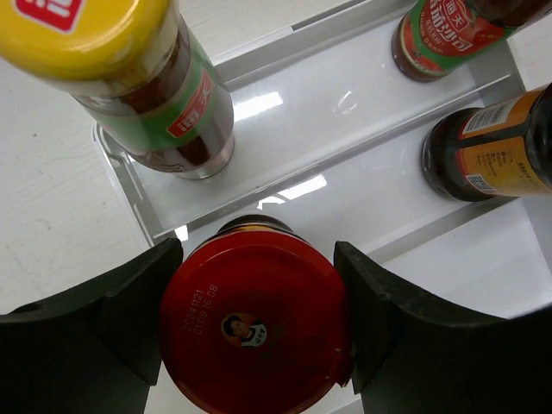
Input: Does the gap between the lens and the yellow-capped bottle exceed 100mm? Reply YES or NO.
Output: NO
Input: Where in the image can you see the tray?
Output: (345,112)
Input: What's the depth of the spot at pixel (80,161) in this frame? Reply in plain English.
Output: 245mm or so.
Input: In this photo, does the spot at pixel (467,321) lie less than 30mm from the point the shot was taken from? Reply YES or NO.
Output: NO
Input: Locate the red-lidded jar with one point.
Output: (254,332)
